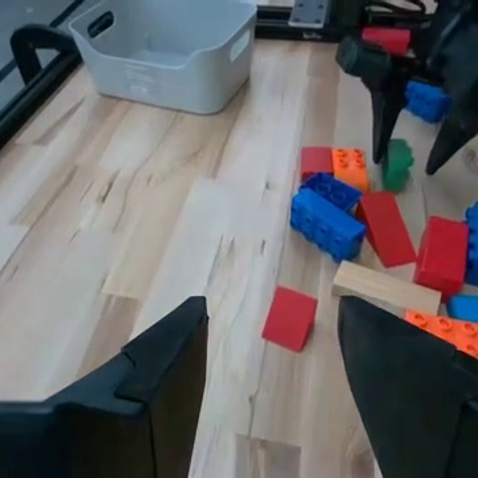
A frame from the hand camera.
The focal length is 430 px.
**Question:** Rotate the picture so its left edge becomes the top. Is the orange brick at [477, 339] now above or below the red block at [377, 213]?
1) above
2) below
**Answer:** 2

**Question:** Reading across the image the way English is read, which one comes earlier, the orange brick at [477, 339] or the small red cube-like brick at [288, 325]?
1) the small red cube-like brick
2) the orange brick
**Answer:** 1

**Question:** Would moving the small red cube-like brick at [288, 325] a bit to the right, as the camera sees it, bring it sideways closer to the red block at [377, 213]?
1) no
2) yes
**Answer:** 2

